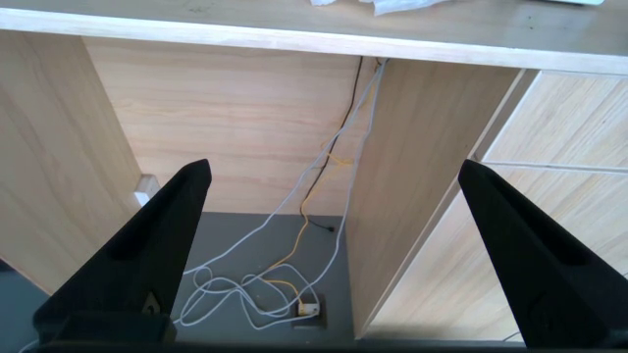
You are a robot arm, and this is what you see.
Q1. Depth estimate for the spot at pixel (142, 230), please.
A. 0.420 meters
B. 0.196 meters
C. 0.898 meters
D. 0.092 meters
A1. D

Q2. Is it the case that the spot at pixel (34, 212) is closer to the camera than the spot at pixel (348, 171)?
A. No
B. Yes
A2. B

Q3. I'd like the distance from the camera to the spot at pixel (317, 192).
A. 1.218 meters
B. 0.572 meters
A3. A

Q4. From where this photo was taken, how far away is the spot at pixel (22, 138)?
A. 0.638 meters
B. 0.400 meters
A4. A

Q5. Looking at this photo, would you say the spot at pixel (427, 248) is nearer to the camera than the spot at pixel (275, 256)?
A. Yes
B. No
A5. A

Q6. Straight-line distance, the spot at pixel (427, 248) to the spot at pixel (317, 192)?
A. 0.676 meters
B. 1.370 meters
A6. A

